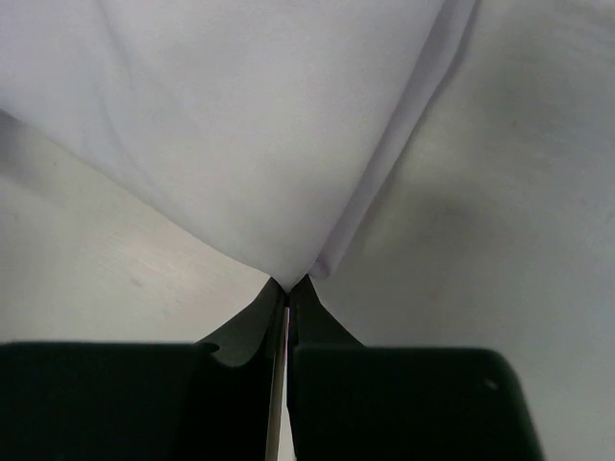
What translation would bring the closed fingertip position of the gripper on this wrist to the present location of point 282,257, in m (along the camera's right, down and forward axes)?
(-0.004, -0.008, 0.001)

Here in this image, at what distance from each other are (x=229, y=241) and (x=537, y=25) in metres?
0.130

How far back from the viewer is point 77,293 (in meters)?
0.265

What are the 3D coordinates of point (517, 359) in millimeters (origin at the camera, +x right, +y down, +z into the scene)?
(80, 47, 141)

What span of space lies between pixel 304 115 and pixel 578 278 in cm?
10.3

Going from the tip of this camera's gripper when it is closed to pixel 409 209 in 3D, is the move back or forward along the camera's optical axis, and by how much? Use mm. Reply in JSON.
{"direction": "back", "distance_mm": 19}

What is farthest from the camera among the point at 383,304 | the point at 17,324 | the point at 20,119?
the point at 17,324

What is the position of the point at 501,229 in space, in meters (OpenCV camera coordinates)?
(0.062, -0.002, 0.121)

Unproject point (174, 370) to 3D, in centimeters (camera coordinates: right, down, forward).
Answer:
(-1.2, 1.2, 3.3)

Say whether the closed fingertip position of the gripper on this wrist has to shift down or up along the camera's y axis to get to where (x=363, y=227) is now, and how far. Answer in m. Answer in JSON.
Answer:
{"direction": "up", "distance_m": 0.020}

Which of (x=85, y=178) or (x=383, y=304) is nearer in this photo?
(x=383, y=304)

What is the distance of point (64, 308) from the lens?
285 mm

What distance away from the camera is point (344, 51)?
0.376 feet

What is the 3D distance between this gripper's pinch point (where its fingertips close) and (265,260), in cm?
1.4

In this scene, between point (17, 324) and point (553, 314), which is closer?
point (553, 314)

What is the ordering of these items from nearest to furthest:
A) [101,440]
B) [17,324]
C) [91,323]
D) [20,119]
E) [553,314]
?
[101,440], [553,314], [20,119], [91,323], [17,324]

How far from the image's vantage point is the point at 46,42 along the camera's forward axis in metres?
0.159

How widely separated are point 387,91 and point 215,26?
0.210 feet

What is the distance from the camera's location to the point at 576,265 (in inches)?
4.58

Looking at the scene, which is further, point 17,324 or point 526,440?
point 17,324

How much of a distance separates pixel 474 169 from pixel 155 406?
4.39 inches

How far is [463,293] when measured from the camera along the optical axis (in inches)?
5.41

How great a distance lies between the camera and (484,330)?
0.463ft

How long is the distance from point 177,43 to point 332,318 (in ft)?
0.375

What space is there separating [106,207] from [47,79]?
66 mm

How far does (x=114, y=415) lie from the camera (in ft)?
0.099

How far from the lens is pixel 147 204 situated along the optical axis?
184mm
